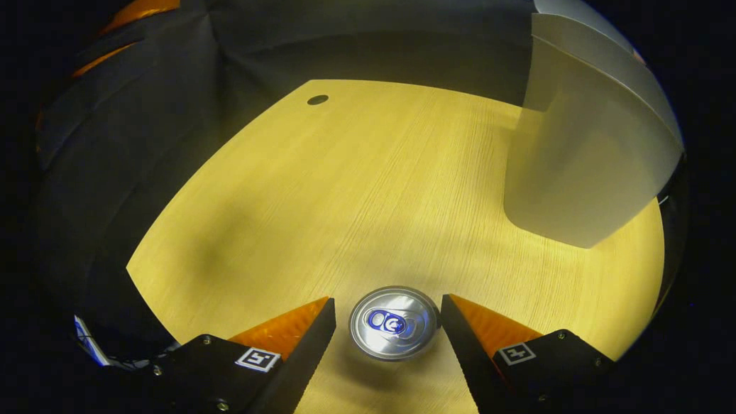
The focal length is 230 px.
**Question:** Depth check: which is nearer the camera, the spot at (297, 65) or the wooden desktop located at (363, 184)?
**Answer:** wooden desktop located at (363, 184)

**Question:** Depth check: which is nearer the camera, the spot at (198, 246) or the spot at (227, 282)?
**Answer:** spot at (227, 282)

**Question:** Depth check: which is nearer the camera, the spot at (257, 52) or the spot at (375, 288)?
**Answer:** spot at (375, 288)

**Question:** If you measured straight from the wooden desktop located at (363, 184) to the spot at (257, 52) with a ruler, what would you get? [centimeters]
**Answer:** 54.5

